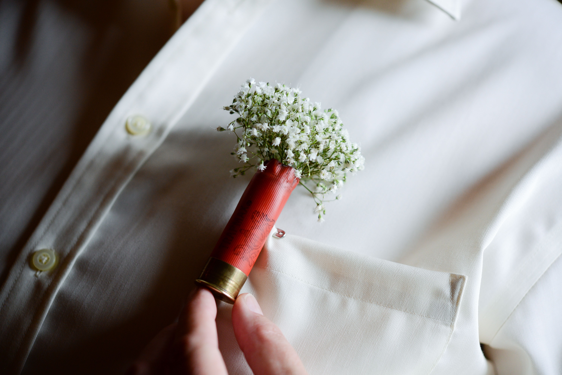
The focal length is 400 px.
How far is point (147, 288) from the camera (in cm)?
20.7
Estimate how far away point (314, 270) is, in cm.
20.2
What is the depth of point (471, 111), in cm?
24.4
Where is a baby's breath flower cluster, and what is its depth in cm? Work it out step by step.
Pixel: (292, 137)
Edges: (234, 99), (355, 171)
Apparent span = √((355 − 234)² + (171 − 99)²) = 141 px
Physical span ≈ 7.0 cm
Distance from the camera = focal length × physical span ÷ apparent span = 400 × 7.0 ÷ 141 = 19.9 cm
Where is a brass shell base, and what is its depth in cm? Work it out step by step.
Pixel: (222, 279)
Edges: (203, 268), (239, 291)
Apparent span = √((239 − 203)² + (291 − 268)²) = 43 px
Physical span ≈ 2.0 cm
Distance from the camera = focal length × physical span ÷ apparent span = 400 × 2.0 ÷ 43 = 18.6 cm
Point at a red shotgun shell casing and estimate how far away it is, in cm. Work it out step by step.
Pixel: (247, 230)
Edges: (213, 293), (283, 165)
Apparent span = √((283 − 213)² + (293 − 165)²) = 146 px
Physical span ≈ 6.9 cm
Distance from the camera = focal length × physical span ÷ apparent span = 400 × 6.9 ÷ 146 = 18.9 cm
